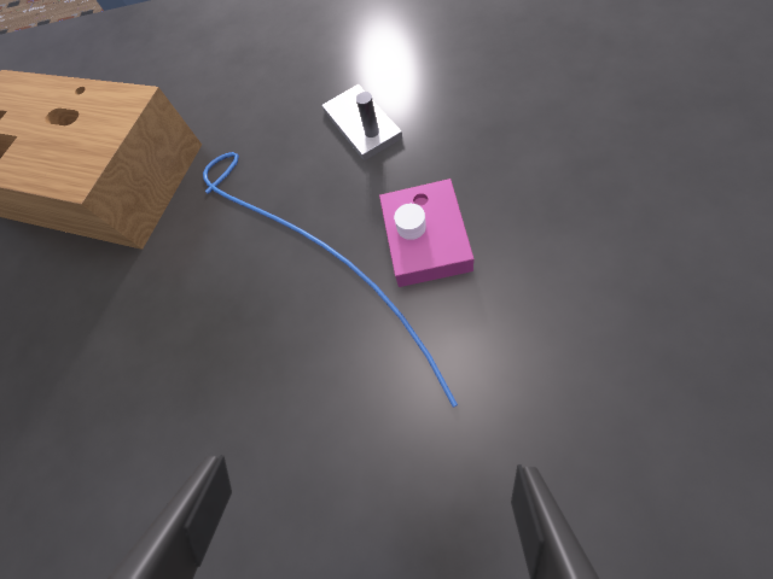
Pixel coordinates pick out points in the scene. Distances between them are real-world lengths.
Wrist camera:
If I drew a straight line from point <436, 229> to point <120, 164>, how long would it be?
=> 11.5 in.
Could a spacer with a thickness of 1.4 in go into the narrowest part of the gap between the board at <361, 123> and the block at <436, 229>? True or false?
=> True.
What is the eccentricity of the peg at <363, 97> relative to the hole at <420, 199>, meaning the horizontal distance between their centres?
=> 4.3 in.
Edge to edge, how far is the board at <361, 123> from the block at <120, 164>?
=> 5.6 in.
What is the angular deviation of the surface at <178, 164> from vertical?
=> 0°.
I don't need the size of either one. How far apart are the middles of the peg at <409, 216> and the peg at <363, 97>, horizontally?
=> 5.2 in.
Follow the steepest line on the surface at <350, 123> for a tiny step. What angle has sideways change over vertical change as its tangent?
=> 90°.
